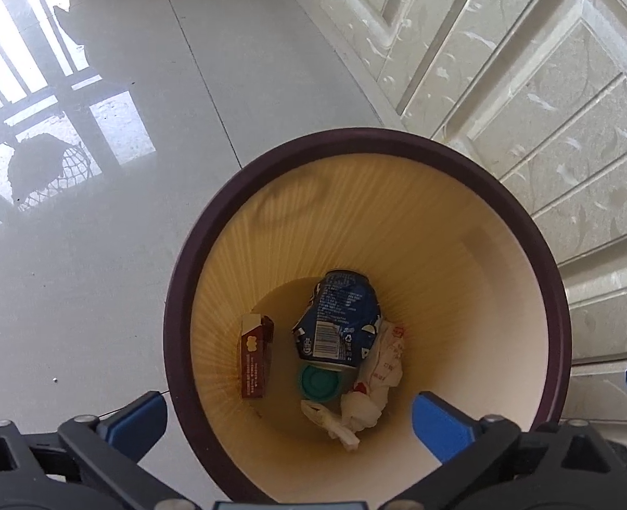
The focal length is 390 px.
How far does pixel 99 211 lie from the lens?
0.46 meters

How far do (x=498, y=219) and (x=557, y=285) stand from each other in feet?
0.20

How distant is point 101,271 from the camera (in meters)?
0.43

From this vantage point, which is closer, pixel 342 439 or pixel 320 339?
pixel 342 439

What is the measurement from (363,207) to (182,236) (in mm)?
256

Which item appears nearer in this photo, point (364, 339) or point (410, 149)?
point (410, 149)

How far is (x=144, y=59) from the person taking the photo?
1.797 ft

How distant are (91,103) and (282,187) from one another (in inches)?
18.56

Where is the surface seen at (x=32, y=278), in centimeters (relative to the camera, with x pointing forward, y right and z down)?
(41.5, -36.9, 1.9)

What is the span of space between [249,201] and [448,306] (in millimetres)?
209

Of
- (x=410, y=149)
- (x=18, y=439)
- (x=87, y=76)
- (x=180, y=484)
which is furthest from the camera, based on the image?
(x=87, y=76)

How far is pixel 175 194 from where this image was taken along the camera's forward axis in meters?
0.48

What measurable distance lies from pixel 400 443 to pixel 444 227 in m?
0.20

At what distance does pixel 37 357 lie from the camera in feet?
1.26

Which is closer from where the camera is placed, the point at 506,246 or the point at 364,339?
the point at 506,246

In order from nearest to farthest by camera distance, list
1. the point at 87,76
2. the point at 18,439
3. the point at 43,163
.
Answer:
the point at 18,439 < the point at 43,163 < the point at 87,76

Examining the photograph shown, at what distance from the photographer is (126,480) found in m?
0.06

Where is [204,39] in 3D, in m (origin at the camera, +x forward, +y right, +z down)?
(0.575, -0.177, -0.376)

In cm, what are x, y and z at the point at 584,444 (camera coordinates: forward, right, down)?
(7.3, 7.1, 4.5)

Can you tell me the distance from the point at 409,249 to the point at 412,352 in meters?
0.13

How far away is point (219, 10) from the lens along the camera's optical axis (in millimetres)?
604

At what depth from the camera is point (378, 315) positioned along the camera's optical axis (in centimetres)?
41.2

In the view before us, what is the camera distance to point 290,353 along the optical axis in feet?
1.39
